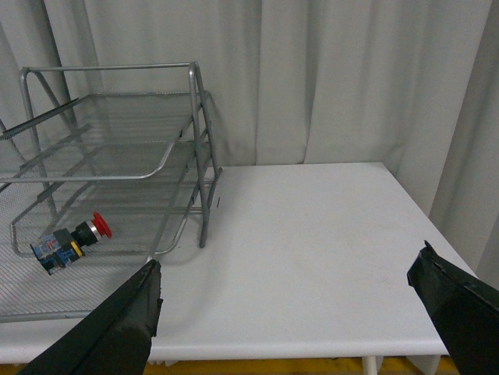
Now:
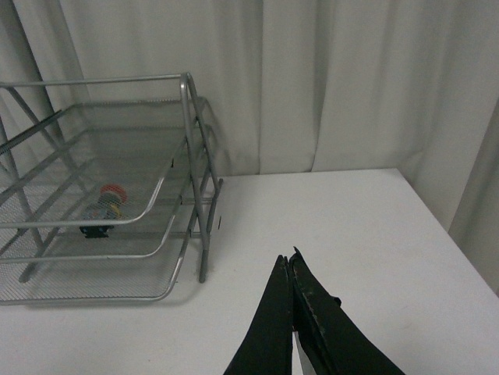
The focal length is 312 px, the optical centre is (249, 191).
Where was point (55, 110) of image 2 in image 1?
[72, 98]
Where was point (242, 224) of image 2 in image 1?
[238, 204]
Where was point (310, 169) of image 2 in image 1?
[302, 161]
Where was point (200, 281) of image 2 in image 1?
[200, 246]
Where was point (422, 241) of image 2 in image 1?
[401, 218]
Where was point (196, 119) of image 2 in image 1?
[201, 105]
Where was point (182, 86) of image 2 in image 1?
[191, 73]
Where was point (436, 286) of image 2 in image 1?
[410, 252]
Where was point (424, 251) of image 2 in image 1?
[402, 226]
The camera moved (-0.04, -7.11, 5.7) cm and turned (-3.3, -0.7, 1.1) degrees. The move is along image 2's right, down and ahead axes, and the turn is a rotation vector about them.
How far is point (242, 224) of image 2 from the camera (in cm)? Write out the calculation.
In image 1: (238, 204)
Lens distortion: small
Corrected for the turn = (238, 204) rotated by (3.3, 0.7, -1.1) degrees = (242, 186)
Disparity in y = 186 − 224 = -38 px
Pixels from centre = 186 − 191 = -5 px
Depth = (focal length × move down − pixels from centre × move ahead) / disparity = (312 × (-7.11) − (-5) × 5.7) / (-38) = (-2218.32 − (-28.5)) / (-38) = -2189.82 / (-38) = 57.6 cm
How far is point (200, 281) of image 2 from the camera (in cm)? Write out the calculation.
In image 1: (200, 246)
Lens distortion: small
Corrected for the turn = (200, 246) rotated by (3.3, 0.7, -1.1) degrees = (205, 228)
Disparity in y = 228 − 281 = -53 px
Pixels from centre = 228 − 191 = 37 px
Depth = (focal length × move down − pixels from centre × move ahead) / disparity = (312 × (-7.11) − 37 × 5.7) / (-53) = (-2218.32 − 210.9) / (-53) = -2429.22 / (-53) = 45.8 cm
